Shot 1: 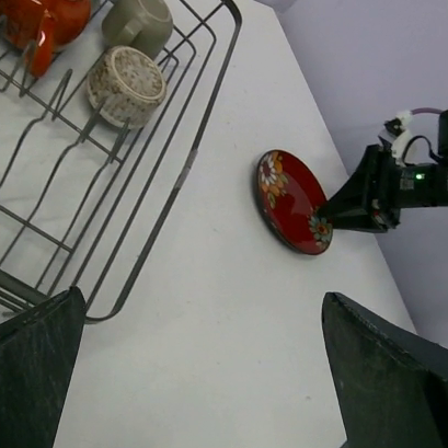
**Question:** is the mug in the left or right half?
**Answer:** Left.

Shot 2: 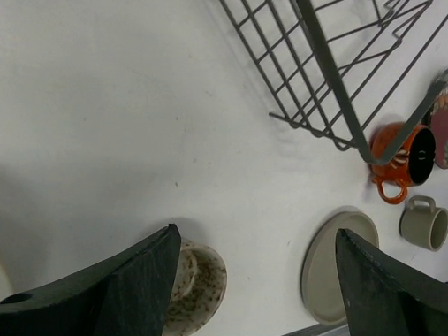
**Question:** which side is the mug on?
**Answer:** Right.

